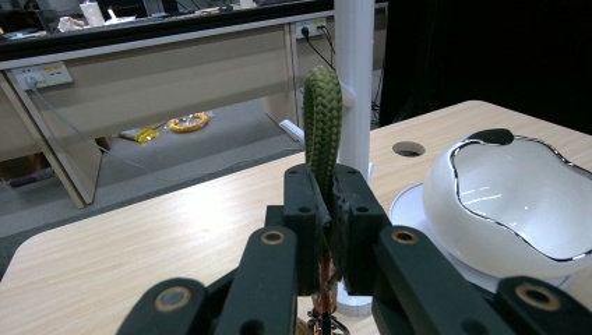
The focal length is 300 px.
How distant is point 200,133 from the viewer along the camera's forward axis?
2.057 meters

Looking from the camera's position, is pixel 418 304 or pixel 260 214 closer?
pixel 418 304

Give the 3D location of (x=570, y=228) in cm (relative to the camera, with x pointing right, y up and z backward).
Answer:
(23.2, -5.1, -25.4)

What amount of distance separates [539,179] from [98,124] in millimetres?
1551

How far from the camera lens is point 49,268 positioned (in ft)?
1.084

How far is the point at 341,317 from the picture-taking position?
0.260m

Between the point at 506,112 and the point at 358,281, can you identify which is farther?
the point at 506,112

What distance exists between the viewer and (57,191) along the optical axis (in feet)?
5.196

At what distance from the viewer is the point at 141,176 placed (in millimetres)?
1647

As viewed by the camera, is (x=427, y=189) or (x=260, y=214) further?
(x=260, y=214)

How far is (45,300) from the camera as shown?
295 millimetres

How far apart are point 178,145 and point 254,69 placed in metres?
0.735

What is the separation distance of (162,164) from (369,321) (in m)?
1.715

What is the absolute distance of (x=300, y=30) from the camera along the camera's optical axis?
1.546 metres

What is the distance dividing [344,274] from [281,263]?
0.098 ft

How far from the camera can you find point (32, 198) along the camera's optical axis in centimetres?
154.4

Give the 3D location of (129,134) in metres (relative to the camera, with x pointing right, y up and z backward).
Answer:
(-1.136, 0.225, -2.053)

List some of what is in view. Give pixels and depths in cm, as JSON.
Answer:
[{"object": "green braided keychain", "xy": [321, 129], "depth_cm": 9.3}]
